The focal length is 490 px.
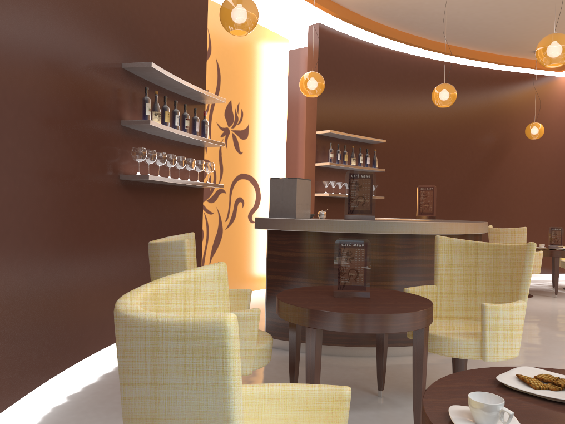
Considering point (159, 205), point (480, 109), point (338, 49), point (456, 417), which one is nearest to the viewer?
point (456, 417)

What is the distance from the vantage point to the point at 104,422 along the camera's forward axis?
266 cm

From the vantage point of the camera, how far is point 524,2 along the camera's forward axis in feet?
21.5

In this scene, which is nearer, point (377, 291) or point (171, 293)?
point (171, 293)

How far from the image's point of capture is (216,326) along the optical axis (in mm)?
685

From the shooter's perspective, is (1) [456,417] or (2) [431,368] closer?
(1) [456,417]

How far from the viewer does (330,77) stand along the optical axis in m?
7.10

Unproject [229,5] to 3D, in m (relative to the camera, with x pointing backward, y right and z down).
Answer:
(-3.61, -0.38, -1.51)

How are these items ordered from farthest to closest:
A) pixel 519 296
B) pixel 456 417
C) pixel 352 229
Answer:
pixel 352 229 → pixel 519 296 → pixel 456 417

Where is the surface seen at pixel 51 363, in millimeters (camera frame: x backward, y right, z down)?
(-3012, -1412, 926)

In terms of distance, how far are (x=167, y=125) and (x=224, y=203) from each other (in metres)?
2.38

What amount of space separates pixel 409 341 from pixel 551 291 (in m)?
4.93

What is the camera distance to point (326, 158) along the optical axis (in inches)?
278

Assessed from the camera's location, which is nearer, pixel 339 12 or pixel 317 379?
pixel 317 379

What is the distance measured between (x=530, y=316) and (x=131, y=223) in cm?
462

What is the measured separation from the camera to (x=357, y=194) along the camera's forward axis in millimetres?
4141

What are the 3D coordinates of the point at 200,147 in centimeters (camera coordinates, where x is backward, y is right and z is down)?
(-505, -84, -66)

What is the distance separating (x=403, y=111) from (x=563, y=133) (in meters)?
3.51

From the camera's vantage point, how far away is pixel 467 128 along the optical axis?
871 cm

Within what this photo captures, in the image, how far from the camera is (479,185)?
8814 mm

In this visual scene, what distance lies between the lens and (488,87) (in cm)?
886

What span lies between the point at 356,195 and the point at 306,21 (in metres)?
3.91

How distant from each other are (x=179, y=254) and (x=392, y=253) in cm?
214
